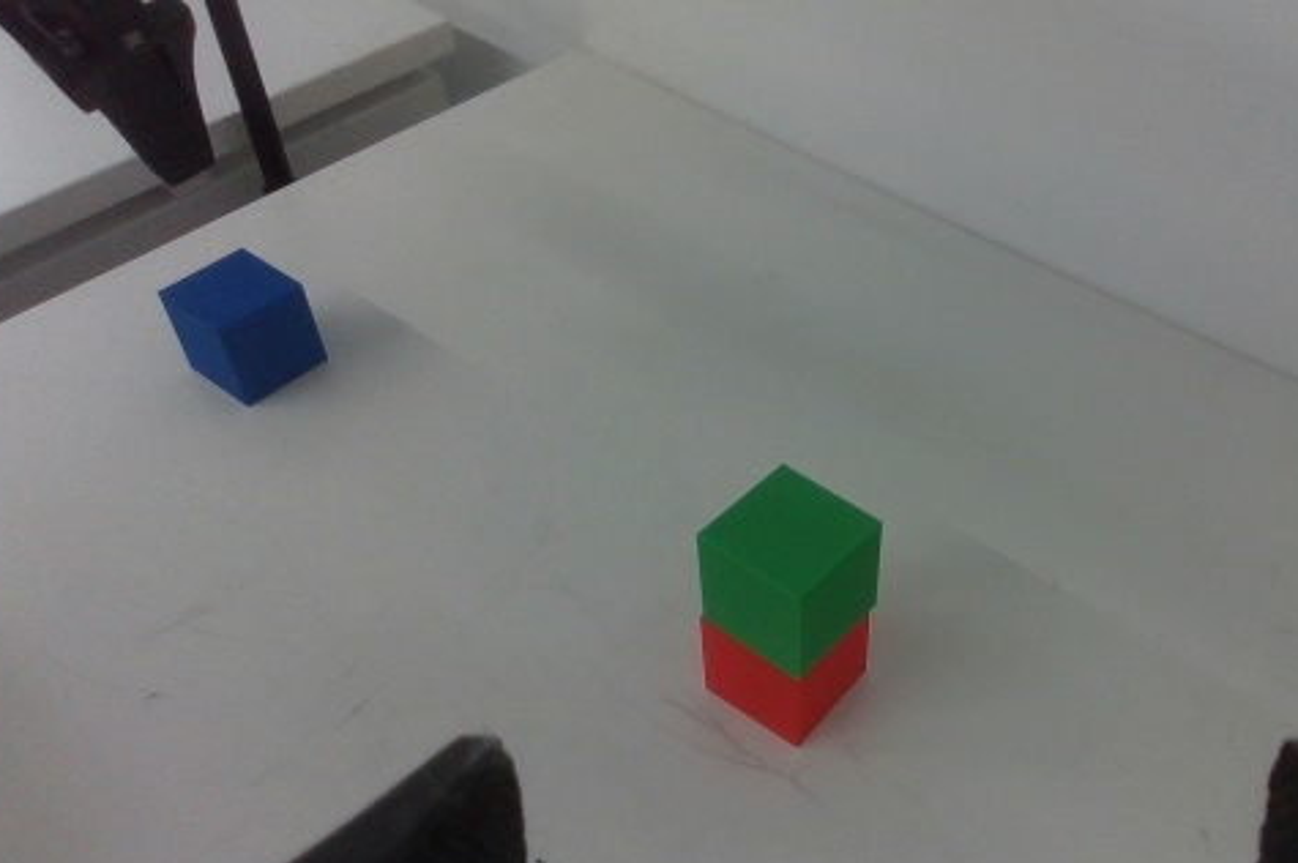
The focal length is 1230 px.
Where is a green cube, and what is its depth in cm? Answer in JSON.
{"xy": [793, 542], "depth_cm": 45.3}
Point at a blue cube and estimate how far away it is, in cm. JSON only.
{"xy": [236, 304], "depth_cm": 60.8}
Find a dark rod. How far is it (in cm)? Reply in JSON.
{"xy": [241, 42], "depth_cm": 76.1}
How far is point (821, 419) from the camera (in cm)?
64.9
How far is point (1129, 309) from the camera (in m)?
0.721
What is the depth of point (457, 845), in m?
0.095
